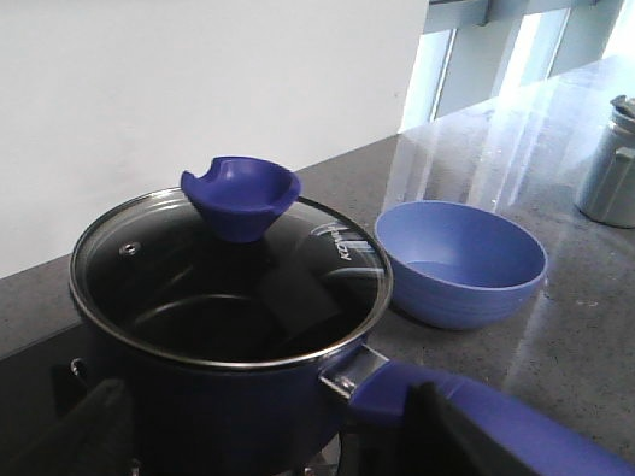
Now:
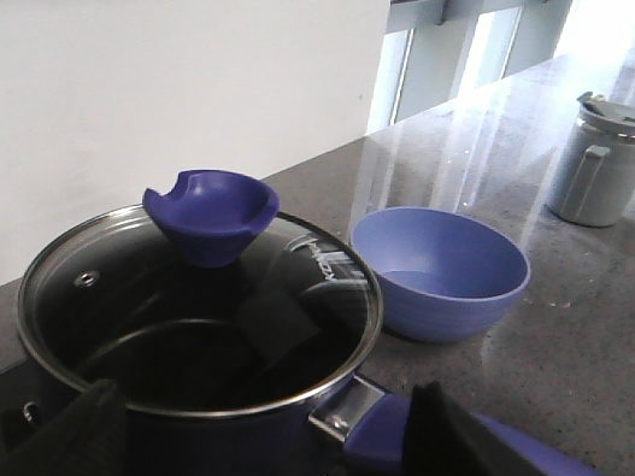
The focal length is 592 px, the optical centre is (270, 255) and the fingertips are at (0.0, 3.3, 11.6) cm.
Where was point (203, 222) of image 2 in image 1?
[232, 201]
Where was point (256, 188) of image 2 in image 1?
[280, 174]
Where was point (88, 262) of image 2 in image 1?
[131, 234]
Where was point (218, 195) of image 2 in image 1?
[247, 179]
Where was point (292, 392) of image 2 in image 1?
[304, 352]
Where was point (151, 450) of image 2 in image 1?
[180, 394]
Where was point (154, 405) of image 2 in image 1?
[183, 354]
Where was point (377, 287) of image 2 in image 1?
[389, 268]
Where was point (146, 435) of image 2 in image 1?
[176, 381]
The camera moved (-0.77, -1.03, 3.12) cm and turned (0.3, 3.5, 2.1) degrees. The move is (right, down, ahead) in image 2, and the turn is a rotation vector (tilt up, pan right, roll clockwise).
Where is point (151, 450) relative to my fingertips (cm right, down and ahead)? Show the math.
In image 1: (180, 394)
Lens distortion: small
Corrected for the turn = (180, 394) rotated by (-0.3, -3.5, -2.1) degrees = (148, 403)
Disparity in y = 403 − 450 = -47 px
Pixels from centre = 403 − 255 = 148 px
Depth = (focal length × move down − pixels from centre × move ahead) ÷ disparity = (592 × (-1.03) − 148 × 3.12) ÷ (-47) = (-609.76 − 461.76) ÷ (-47) = -1071.52 ÷ (-47) = 22.8 cm
Right of the camera = (x − centre x) × depth ÷ focal length = (151 − 270) × 22.8 ÷ 592 = -4.6 cm
Down from the camera = (y − centre y) × depth ÷ focal length = (450 − 255) × 22.8 ÷ 592 = 7.5 cm
Offset = (right, down, depth) − fingertips = (-4.6, 7.5, 22.8) − (0.0, 3.3, 11.6) = (-4.6, 4.2, 11.2) cm
Would closing now pinch that exact spot? no
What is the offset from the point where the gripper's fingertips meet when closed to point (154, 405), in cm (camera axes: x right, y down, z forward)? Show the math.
In image 1: (183, 354)
Lens distortion: small
Corrected for the turn = (183, 354) rotated by (-0.3, -3.5, -2.1) degrees = (149, 362)
Disparity in y = 362 − 405 = -43 px
Pixels from centre = 362 − 255 = 107 px
Depth = (focal length × move down − pixels from centre × move ahead) ÷ disparity = (592 × (-1.03) − 107 × 3.12) ÷ (-43) = (-609.76 − 333.84) ÷ (-43) = -943.6 ÷ (-43) = 21.9 cm
Right of the camera = (x − centre x) × depth ÷ focal length = (154 − 270) × 21.9 ÷ 592 = -4.3 cm
Down from the camera = (y − centre y) × depth ÷ focal length = (405 − 255) × 21.9 ÷ 592 = 5.5 cm
Offset = (right, down, depth) − fingertips = (-4.3, 5.5, 21.9) − (0.0, 3.3, 11.6) = (-4.3, 2.2, 10.3) cm
Would closing now pinch that exact spot? no
